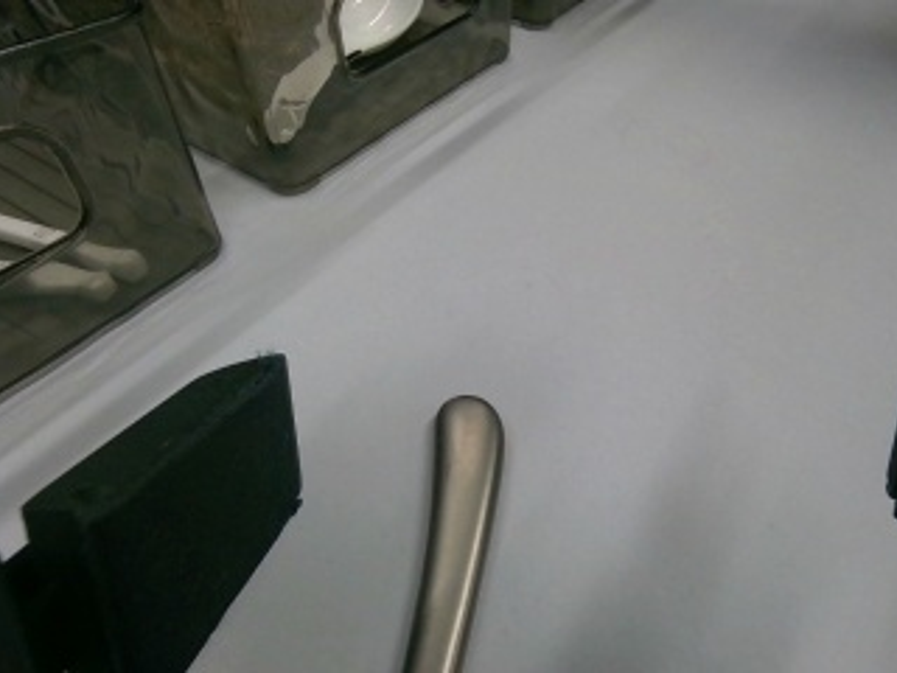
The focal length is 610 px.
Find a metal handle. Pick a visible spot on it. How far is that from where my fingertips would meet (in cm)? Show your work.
Where the fingertips would meet: at (590, 377), depth ≈ 11.4 cm
Metal handle: at (469, 436), depth ≈ 16.1 cm
Forward = object depth − fingertip depth = 16.1 − 11.4 = 4.7 cm
Right of the fingertips ≈ -2.8 cm
Down from the fingertips ≈ 1.9 cm
Straight-line distance = √(forward² + right² + down²) = √(4.7² + (-2.8)² + 1.9²) = 5.8 cm
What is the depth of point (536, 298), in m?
0.20
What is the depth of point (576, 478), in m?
0.16
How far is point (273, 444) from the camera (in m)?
0.08
